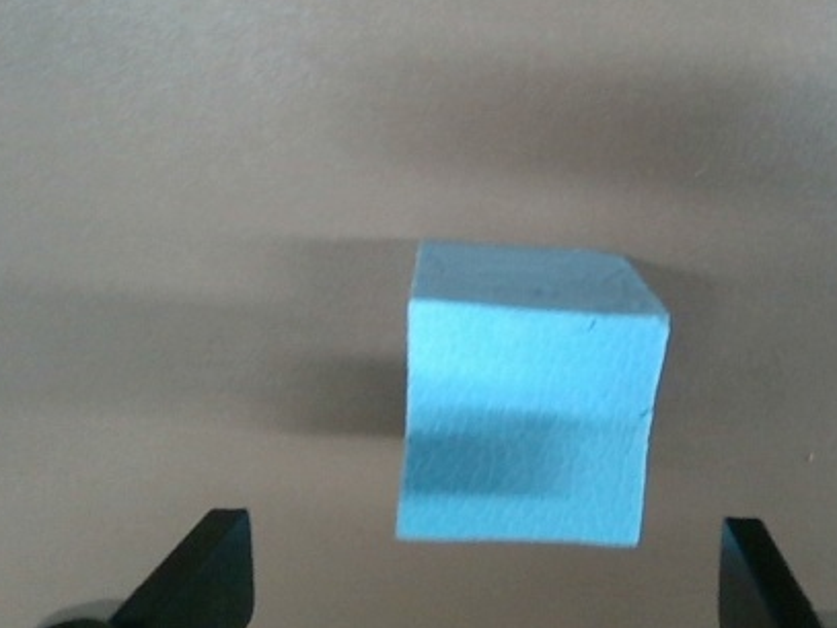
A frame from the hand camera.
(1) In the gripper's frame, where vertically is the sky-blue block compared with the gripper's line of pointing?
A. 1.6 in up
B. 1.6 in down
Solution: A.
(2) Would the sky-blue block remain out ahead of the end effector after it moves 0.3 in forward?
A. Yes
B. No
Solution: A.
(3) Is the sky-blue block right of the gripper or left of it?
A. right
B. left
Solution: A.
